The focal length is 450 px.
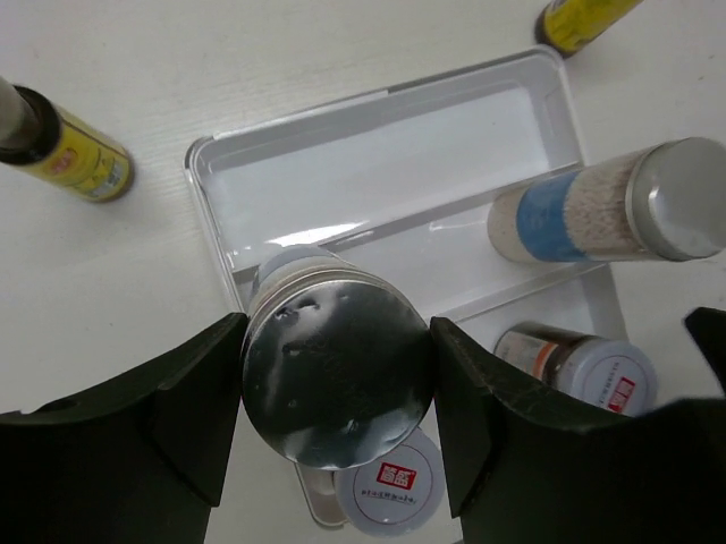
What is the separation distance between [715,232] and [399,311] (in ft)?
0.588

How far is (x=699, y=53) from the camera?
1.265ft

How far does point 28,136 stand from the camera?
7.54 inches

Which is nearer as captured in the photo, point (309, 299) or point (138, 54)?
point (309, 299)

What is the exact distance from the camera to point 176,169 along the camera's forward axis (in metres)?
0.311

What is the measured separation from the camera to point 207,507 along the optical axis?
0.109 metres

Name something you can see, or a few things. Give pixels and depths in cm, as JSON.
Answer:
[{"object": "white stepped rectangular tray", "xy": [374, 170], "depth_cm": 33.0}, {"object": "silver lid", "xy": [683, 202], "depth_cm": 20.4}, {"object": "white cylindrical jar", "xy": [337, 380], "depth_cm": 12.3}, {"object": "yellow label", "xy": [62, 147], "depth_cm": 21.2}]

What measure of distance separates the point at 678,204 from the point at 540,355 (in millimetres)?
128

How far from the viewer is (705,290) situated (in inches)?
15.38

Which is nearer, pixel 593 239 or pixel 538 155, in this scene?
pixel 593 239

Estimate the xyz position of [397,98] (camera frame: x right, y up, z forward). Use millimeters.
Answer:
(29, 121, 301)

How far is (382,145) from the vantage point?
0.331 meters

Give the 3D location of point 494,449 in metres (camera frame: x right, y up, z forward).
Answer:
(0.025, -0.031, 0.079)

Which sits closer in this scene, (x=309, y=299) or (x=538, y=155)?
(x=309, y=299)

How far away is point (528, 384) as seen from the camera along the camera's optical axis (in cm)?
8.8

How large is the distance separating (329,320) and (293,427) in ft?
0.104

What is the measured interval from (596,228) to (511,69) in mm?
151

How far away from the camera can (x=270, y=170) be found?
1.037 ft
